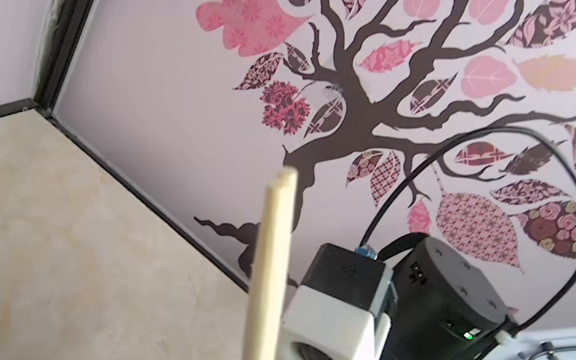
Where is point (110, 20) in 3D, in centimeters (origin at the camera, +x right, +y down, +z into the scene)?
(-33.0, -27.6, 72.7)

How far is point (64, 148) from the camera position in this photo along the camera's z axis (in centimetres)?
69.4

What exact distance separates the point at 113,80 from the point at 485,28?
2.055 feet

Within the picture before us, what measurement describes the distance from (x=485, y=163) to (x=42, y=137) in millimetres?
746

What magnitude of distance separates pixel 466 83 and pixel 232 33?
373 mm

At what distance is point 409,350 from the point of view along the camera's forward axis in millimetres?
242

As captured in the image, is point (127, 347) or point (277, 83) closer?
point (127, 347)

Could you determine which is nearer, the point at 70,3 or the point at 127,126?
the point at 70,3

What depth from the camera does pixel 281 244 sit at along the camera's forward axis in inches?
2.69

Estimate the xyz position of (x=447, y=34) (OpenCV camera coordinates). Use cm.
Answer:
(22.4, -19.6, 64.9)

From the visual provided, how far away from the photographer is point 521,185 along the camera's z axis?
2.277 ft

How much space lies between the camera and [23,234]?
20.20 inches

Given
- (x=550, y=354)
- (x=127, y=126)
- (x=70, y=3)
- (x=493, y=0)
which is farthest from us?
(x=127, y=126)

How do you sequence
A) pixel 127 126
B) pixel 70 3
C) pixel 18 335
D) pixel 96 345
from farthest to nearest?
pixel 127 126, pixel 70 3, pixel 96 345, pixel 18 335

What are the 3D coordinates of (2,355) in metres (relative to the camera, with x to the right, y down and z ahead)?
(-0.313, 0.180, 0.391)

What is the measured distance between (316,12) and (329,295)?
587mm

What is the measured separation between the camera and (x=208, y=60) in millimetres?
719

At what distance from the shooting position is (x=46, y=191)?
0.59m

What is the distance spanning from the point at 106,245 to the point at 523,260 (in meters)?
0.68

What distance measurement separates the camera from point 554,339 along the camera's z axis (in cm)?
34.7

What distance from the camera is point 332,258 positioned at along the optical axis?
170 mm

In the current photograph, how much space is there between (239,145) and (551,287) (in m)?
0.57
